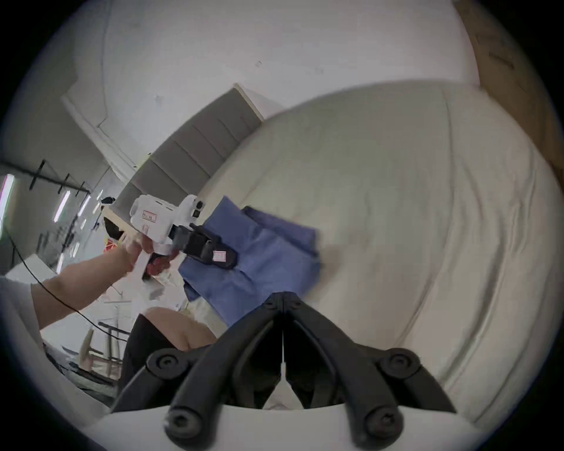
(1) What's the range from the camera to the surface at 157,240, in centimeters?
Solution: ~23.3 centimeters.
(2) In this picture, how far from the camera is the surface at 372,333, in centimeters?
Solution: ~14.9 centimeters.
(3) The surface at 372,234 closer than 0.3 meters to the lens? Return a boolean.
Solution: True
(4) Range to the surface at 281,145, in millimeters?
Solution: ~586 millimeters.
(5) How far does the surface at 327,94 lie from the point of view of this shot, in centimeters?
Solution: ~77.6 centimeters.
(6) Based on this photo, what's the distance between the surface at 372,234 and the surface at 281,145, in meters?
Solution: ~0.500 meters.
